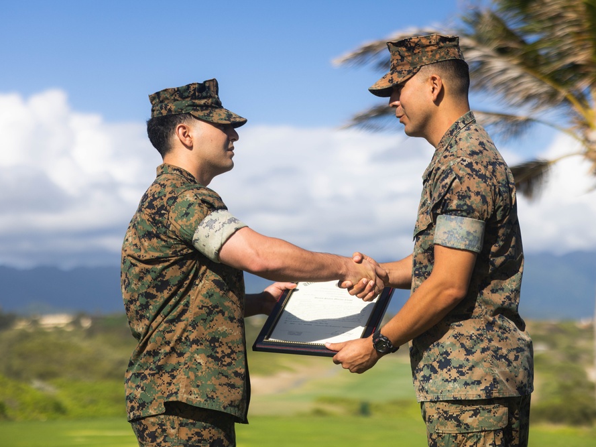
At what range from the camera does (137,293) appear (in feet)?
10.5

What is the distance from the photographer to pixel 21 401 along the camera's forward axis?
584 inches

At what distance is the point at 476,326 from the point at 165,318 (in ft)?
4.62

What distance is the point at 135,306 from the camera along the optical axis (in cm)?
322

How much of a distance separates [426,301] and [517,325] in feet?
1.73

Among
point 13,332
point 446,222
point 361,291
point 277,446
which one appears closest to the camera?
point 446,222

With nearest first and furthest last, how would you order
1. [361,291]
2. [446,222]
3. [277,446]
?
[446,222] → [361,291] → [277,446]

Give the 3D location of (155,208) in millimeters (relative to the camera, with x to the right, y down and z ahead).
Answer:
(-674, -73, 3184)

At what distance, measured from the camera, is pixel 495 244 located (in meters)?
2.90

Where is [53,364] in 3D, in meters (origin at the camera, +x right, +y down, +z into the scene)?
(-8.16, 4.71, 22.54)

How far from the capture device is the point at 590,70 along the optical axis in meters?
12.7

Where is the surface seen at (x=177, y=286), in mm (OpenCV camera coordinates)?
(-562, 295, 3143)

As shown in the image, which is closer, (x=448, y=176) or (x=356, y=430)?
(x=448, y=176)

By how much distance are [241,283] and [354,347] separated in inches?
25.2

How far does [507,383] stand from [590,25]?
35.9 ft

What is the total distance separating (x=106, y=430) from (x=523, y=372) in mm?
8583

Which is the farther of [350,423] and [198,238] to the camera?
[350,423]

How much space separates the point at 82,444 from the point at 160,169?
6.77m

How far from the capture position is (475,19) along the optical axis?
12832 mm

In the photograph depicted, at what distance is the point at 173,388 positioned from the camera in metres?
3.07

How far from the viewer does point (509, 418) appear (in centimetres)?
292

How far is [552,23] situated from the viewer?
1239cm

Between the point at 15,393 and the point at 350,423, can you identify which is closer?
the point at 350,423
